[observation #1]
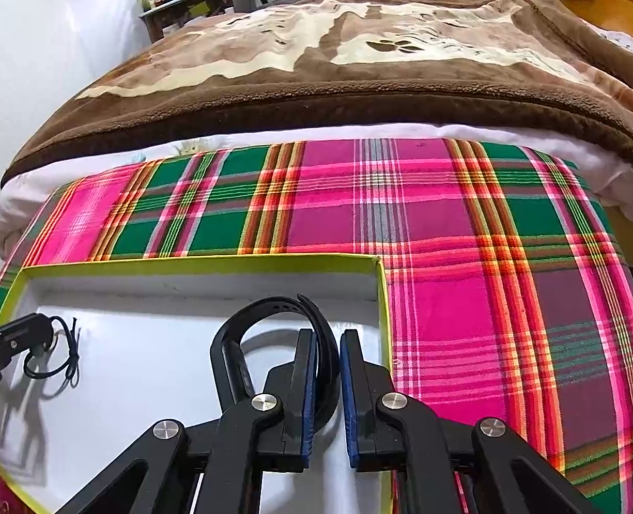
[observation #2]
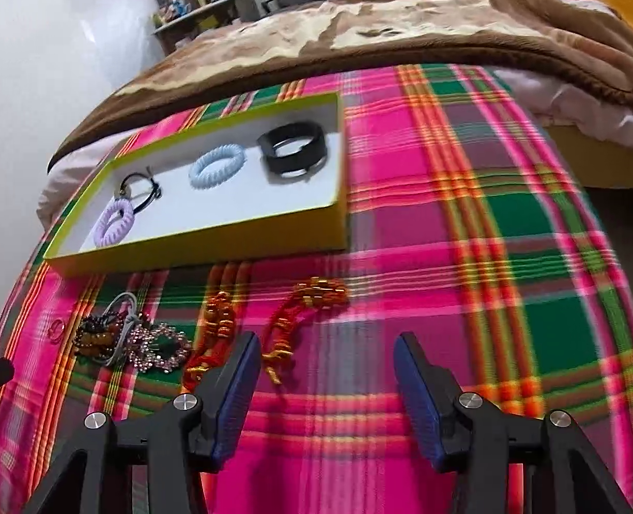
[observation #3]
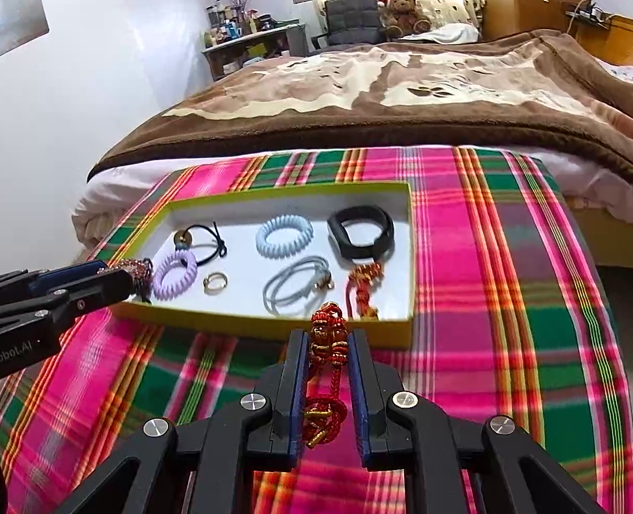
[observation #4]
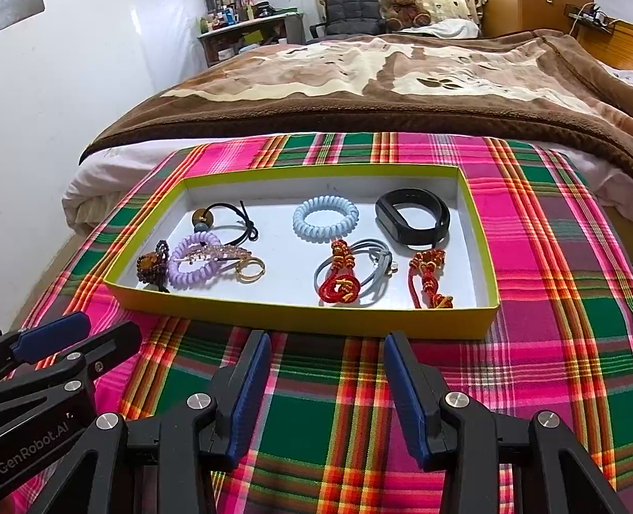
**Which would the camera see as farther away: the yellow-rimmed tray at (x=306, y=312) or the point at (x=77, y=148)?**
point at (x=77, y=148)

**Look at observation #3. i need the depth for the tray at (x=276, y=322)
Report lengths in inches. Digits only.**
8

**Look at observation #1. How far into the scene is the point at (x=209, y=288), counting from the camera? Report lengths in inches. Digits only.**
6

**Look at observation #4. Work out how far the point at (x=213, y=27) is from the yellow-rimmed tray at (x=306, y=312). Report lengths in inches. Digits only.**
104

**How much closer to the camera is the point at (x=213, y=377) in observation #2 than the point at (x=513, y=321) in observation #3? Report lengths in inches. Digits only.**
4

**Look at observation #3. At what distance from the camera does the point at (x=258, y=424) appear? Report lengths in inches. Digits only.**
3

